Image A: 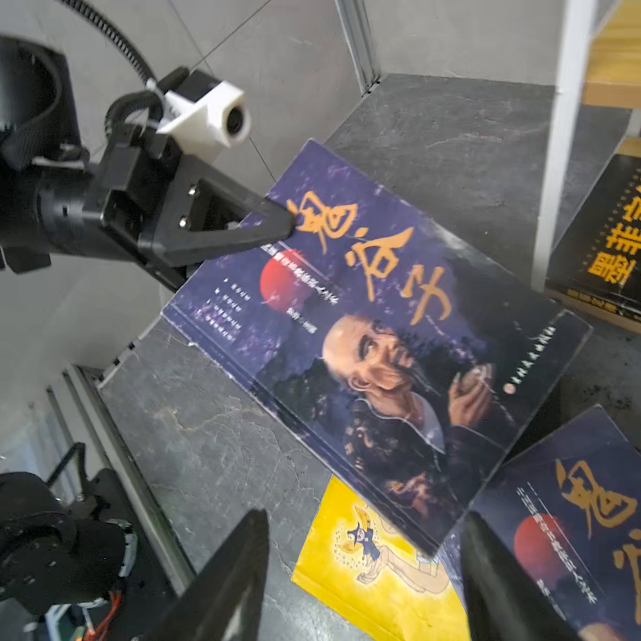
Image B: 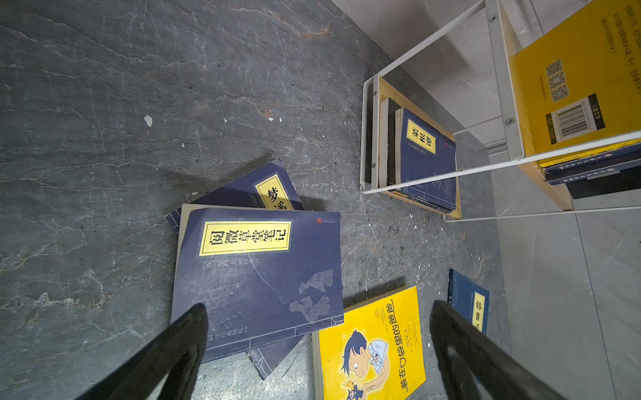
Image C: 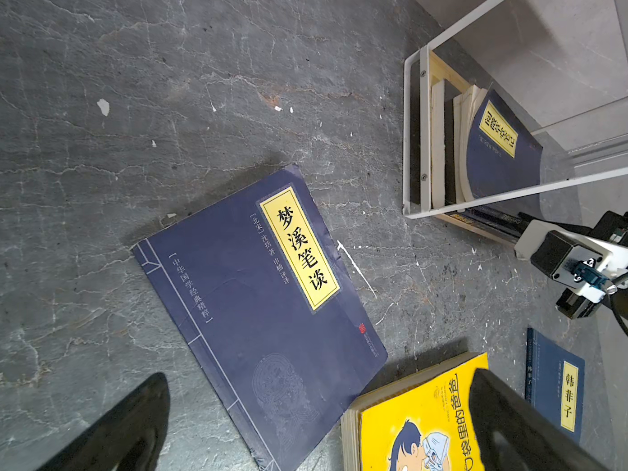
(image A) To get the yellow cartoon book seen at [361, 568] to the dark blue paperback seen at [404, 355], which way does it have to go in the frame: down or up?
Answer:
up
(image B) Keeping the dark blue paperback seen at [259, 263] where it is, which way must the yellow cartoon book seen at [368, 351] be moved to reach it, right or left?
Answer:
left
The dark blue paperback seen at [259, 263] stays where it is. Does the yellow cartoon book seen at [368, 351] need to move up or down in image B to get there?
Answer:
up
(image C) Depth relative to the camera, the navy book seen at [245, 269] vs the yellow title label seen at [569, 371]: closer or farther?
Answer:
closer
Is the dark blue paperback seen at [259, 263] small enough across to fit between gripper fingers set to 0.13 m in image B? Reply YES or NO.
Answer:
NO
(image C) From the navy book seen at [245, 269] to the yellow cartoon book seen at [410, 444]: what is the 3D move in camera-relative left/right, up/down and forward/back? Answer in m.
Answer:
right 0.138, down 0.158 and forward 0.055
